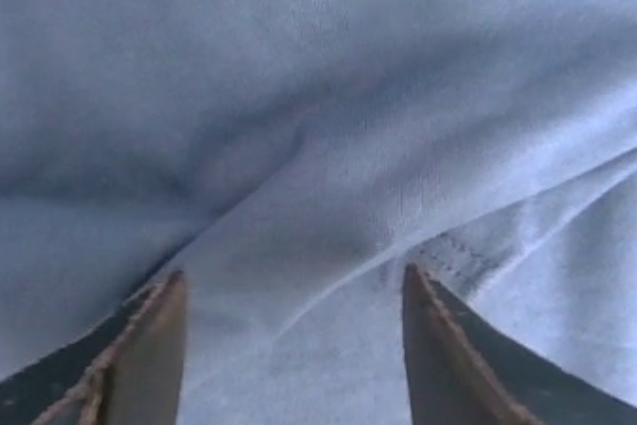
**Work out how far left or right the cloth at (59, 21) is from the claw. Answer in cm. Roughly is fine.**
left: 5 cm

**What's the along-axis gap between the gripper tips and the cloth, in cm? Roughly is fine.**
4 cm

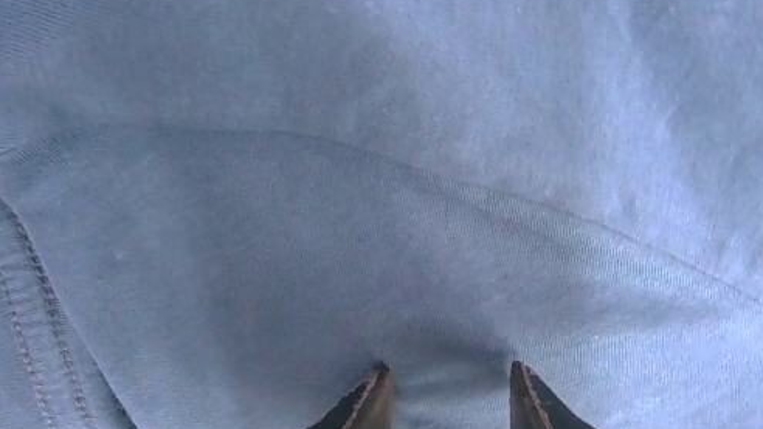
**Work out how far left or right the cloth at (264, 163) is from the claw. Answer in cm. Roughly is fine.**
left: 4 cm

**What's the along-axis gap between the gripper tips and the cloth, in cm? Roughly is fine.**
2 cm

